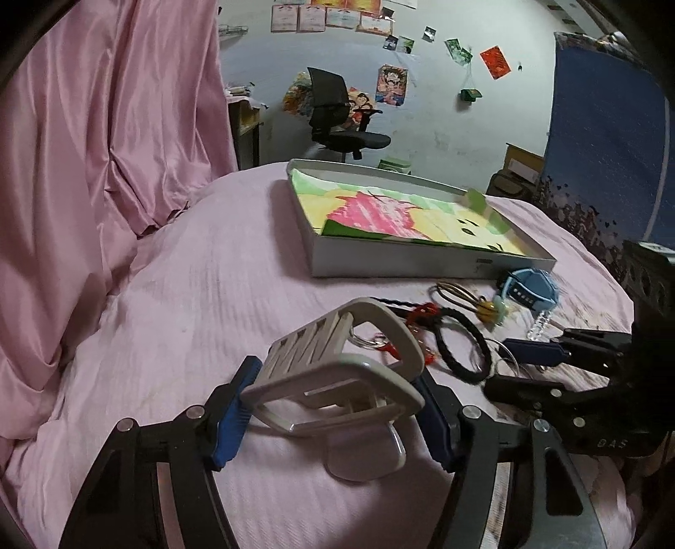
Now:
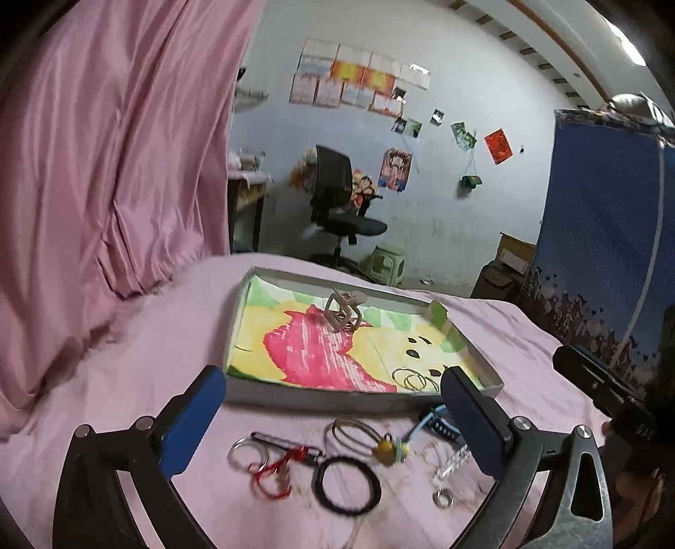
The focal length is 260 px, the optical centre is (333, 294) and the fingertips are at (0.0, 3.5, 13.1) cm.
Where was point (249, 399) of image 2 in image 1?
[340, 269]
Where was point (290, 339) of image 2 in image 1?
[353, 217]
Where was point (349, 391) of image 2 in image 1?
[447, 245]
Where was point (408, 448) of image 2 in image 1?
[507, 306]
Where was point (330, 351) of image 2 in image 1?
[396, 226]
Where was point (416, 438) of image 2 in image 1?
[505, 301]
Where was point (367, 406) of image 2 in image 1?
[455, 269]
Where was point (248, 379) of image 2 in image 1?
[347, 236]
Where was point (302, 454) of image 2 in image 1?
[433, 311]
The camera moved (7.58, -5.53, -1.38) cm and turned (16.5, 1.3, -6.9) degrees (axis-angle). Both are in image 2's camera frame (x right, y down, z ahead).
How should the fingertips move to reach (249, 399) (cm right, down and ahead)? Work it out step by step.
In image 1: (340, 269)
Lens distortion: too large to triangulate
Depth by eye ≈ 20.5 cm
Right of the camera ≈ -7.3 cm
Down from the camera ≈ 9.2 cm
From the fingertips = (right, down, depth) − fingertips = (-7.3, 9.2, 20.5) − (0.0, 3.5, 13.1) = (-7.3, 5.7, 7.4) cm
Would closing now pinch that exact spot? no
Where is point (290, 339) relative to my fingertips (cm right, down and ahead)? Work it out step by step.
In image 1: (353, 217)
Lens distortion: small
With the camera's turn undone = (353, 217) rotated by (-16.5, -1.3, 6.9) degrees = (351, 296)
Disparity in x = 351 − 290 = 61 px
Pixels from centre = 351 − 333 = 18 px
Depth = (focal length × move right − pixels from centre × move ahead) ÷ disparity = (260 × 7.58 − 18 × (-1.38)) ÷ 61 = (1970.8 − (-24.84)) ÷ 61 = 1995.64 ÷ 61 = 32.7 cm
Right of the camera = (x − centre x) × depth ÷ focal length = (290 − 333) × 32.7 ÷ 260 = -5.4 cm
Down from the camera = (y − centre y) × depth ÷ focal length = (339 − 294) × 32.7 ÷ 260 = 5.7 cm
From the fingertips = (right, down, depth) − fingertips = (-5.4, 5.7, 32.7) − (0.0, 3.5, 13.1) = (-5.4, 2.2, 19.6) cm
Would closing now pinch that exact spot? no
